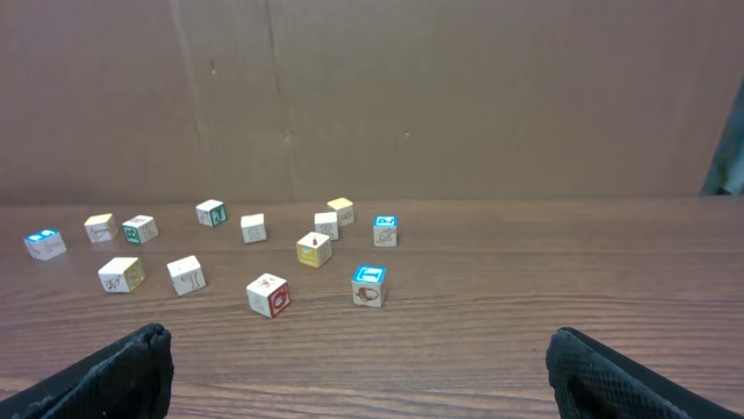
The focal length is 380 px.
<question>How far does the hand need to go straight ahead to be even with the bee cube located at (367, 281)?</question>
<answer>approximately 24.7 cm</answer>
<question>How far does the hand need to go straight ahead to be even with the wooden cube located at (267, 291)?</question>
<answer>approximately 23.6 cm</answer>
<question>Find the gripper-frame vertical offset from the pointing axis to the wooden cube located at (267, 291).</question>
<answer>down: 16.1 cm</answer>
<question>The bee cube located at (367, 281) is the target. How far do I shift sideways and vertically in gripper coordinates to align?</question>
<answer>left: 0.2 cm / down: 15.6 cm</answer>
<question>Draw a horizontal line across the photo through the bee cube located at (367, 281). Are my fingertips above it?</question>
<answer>no</answer>
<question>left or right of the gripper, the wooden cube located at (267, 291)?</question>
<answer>left</answer>
